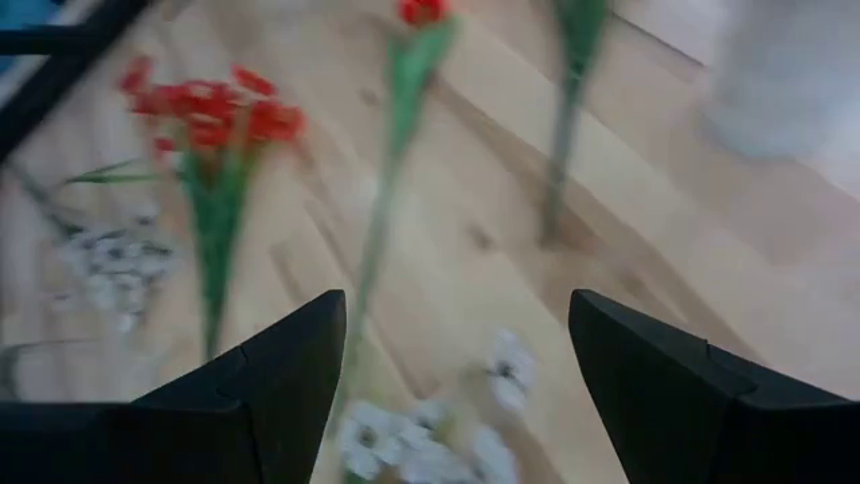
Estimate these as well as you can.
**Question:** how far left right up down to get on the red spray seen at (208,114)
**Answer:** 18.5 cm to the left and 2.8 cm up

**Question:** How far forward must the end effector still travel before its fingertips draw level with the red spray seen at (208,114)?
**Answer:** 26.1 cm

